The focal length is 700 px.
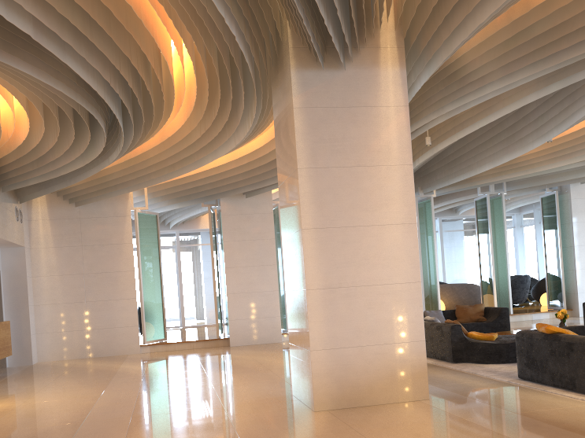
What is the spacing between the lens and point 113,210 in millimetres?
16528

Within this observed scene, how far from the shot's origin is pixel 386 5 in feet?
24.6

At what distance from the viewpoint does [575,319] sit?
678 inches

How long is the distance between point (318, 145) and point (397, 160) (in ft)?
2.82

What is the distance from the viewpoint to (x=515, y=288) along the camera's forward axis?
2138 centimetres

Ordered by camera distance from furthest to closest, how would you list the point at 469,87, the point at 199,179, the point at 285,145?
the point at 199,179 → the point at 469,87 → the point at 285,145

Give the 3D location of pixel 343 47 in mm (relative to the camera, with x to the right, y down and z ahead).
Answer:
(532, -1764, 7399)

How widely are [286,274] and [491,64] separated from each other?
345 cm

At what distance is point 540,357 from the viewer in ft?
24.7

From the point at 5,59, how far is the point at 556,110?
311 inches

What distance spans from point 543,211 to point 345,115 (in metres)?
13.7

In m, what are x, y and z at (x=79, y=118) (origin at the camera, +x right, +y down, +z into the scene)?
(-3.28, -1.54, 11.05)

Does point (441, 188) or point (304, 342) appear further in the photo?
point (441, 188)

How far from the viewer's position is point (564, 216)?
18646 millimetres

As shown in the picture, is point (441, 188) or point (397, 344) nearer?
point (397, 344)

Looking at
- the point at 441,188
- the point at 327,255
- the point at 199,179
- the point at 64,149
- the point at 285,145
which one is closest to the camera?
the point at 327,255

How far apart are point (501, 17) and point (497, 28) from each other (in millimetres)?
120

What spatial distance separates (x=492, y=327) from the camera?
1389 centimetres

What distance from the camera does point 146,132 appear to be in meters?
10.8

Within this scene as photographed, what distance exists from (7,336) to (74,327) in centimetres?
298

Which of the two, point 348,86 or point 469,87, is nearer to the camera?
point 348,86

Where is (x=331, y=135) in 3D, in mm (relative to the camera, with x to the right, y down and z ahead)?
(402, -858, 7334)

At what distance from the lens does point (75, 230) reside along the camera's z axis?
1632 cm
